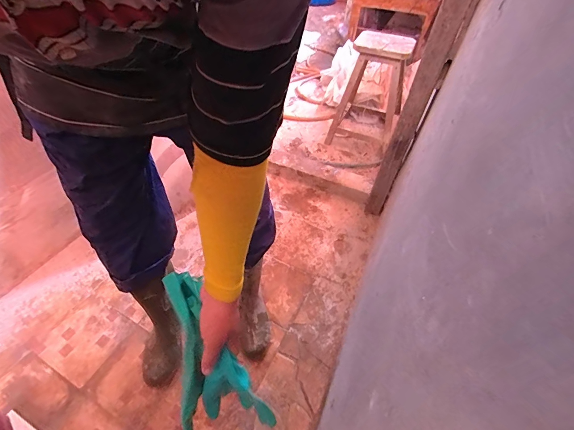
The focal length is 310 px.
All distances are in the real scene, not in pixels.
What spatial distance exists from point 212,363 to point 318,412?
0.47m

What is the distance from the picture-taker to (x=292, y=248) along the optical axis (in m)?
1.13

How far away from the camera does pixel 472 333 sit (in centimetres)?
19.0

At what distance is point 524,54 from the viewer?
28.4 centimetres

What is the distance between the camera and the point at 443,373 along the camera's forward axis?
20.5 cm

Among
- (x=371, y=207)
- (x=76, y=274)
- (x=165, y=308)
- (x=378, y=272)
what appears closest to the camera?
(x=378, y=272)

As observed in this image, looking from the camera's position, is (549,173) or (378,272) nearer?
(549,173)

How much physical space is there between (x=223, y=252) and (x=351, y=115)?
1.57 metres

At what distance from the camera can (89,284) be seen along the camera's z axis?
3.332ft

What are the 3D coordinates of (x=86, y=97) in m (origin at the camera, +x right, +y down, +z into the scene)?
(-0.295, -0.173, 0.463)

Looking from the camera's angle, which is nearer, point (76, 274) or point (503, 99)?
point (503, 99)

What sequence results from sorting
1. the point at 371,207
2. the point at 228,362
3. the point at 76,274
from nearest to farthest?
the point at 228,362 → the point at 76,274 → the point at 371,207

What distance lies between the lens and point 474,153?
0.32 m

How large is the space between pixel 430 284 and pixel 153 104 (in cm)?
46.5

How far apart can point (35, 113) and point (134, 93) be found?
168 mm

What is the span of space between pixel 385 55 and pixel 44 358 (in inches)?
62.08

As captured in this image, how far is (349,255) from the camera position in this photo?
44.16 inches

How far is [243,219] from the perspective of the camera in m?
0.39

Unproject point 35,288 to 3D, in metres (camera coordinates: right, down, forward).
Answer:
(-0.792, 0.233, 0.992)

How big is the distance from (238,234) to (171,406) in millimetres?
663

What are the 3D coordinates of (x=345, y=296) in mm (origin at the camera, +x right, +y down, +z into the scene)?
(188, 261, 1007)

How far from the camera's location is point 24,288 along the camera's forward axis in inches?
38.99

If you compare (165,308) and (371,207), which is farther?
(371,207)
